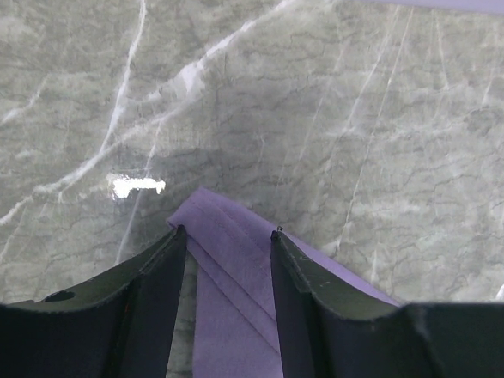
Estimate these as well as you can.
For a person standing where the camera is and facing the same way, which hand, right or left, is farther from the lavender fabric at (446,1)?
left
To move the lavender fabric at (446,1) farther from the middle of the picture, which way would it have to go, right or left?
right
